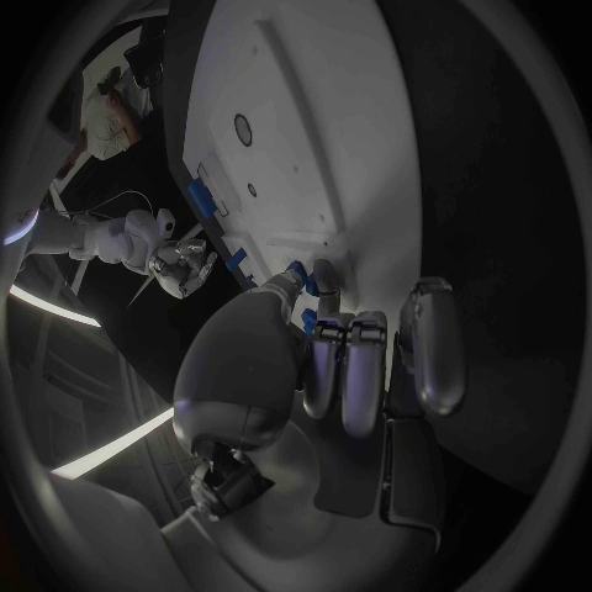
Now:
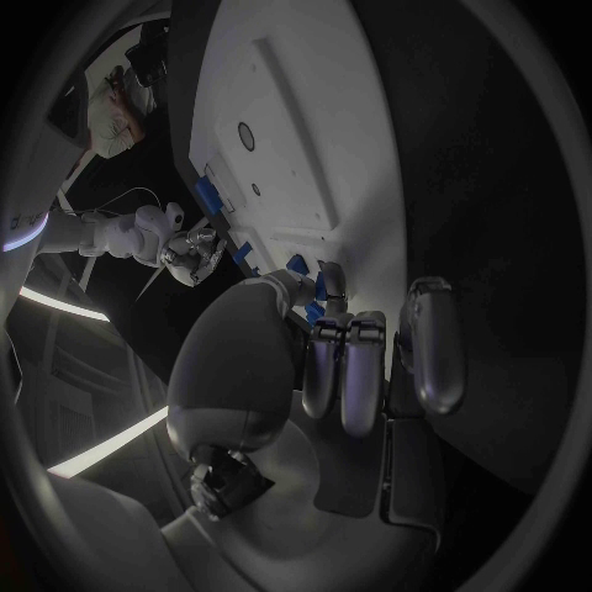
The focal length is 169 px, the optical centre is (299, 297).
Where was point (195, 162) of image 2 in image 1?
[189, 163]
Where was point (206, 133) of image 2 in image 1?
[200, 131]
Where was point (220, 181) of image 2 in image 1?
[214, 183]
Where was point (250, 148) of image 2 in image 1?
[247, 143]
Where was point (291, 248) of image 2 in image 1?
[289, 254]
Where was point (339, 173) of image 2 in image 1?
[349, 169]
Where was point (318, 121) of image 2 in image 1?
[326, 110]
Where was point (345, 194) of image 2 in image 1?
[355, 193]
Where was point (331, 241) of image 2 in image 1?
[334, 245]
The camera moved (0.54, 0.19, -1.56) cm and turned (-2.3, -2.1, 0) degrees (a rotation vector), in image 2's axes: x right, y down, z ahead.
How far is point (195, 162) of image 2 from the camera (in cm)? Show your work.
Same point in image 1: (189, 163)
Lens distortion: too large to triangulate
Depth by eye ~ 27.5 cm
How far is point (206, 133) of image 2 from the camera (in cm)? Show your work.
Same point in image 1: (200, 131)
Lens distortion: too large to triangulate
Depth by eye ~ 17.1 cm
